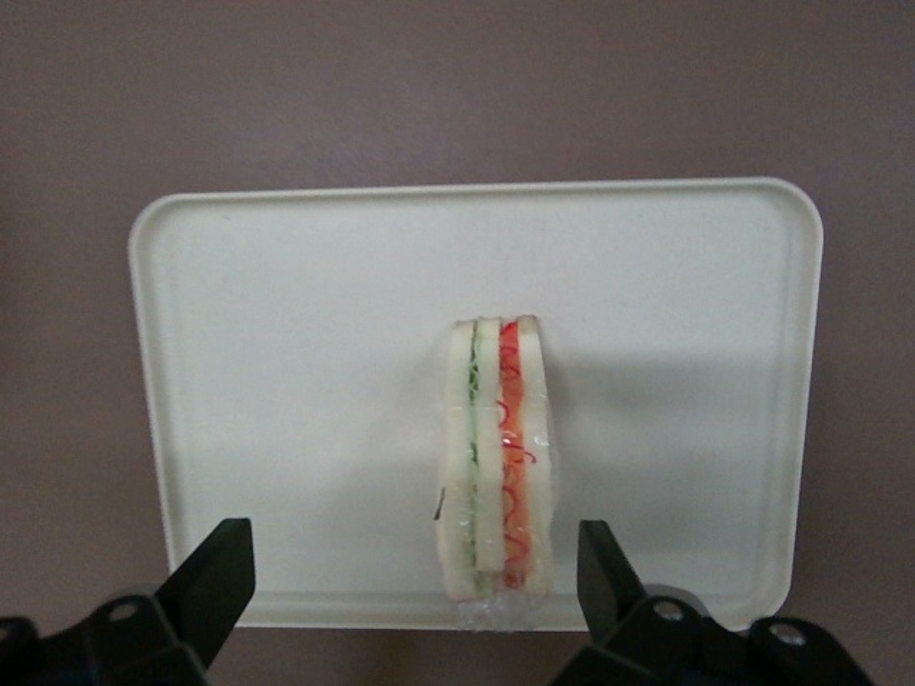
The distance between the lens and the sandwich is 0.256m.
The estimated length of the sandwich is 0.143m.
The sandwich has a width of 0.053m.
